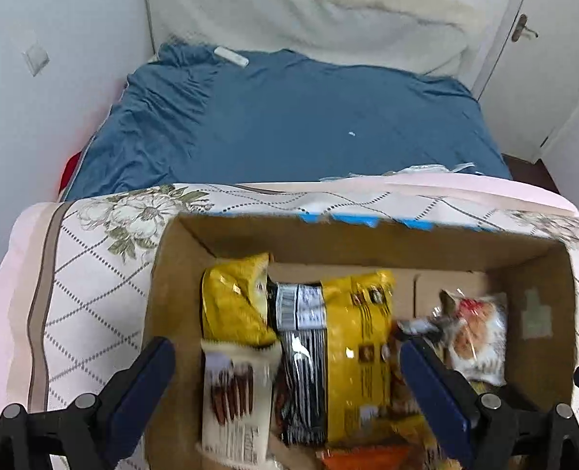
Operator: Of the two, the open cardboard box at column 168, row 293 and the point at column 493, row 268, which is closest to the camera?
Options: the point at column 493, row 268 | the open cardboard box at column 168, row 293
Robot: the open cardboard box at column 168, row 293
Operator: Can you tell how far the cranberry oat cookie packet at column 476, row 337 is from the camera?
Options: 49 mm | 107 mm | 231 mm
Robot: 231 mm
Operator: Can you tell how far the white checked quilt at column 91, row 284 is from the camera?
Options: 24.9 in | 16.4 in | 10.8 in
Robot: 10.8 in
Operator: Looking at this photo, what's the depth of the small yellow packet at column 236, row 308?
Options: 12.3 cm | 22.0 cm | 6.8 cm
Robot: 22.0 cm
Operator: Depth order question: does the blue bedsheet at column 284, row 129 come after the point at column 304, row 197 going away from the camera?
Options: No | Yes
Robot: Yes
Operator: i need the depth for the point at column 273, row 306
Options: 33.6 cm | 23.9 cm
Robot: 23.9 cm
